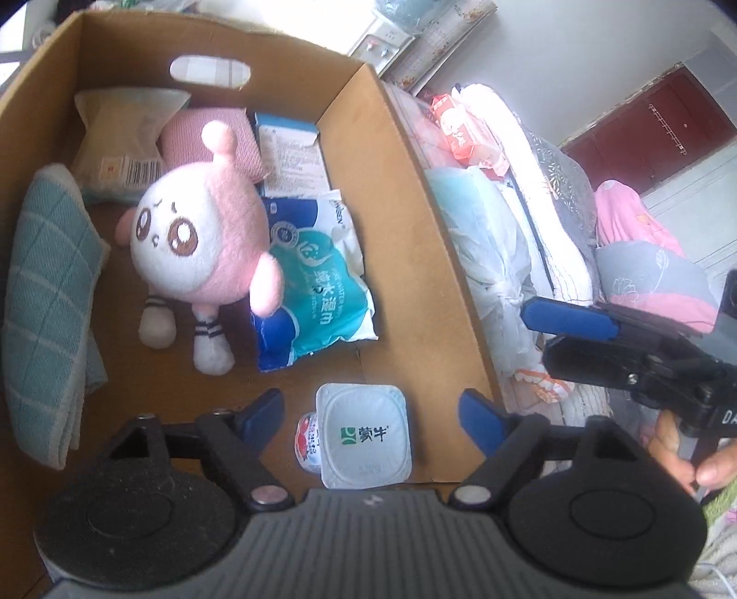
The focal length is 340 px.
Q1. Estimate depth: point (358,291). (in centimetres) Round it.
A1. ~24cm.

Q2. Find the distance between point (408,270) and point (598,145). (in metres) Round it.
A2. ~3.21m.

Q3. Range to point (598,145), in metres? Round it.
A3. ~2.29m.

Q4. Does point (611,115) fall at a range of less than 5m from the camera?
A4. Yes.

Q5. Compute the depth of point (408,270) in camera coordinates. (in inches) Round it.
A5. ~9in.

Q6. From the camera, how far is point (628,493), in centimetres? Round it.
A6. ~5cm.

